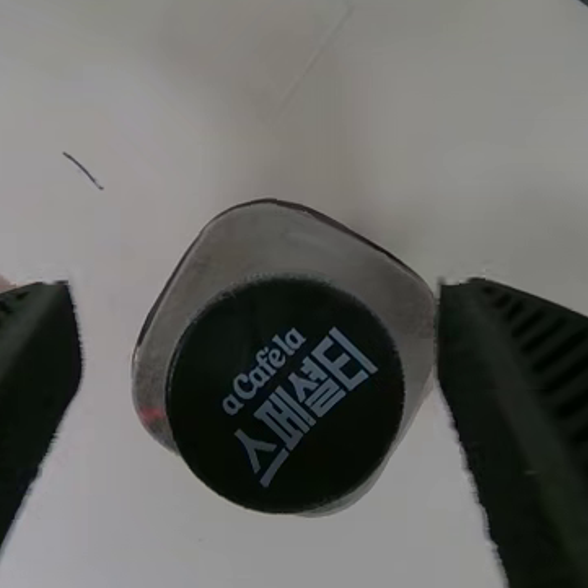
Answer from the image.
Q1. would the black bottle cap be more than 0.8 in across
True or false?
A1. true

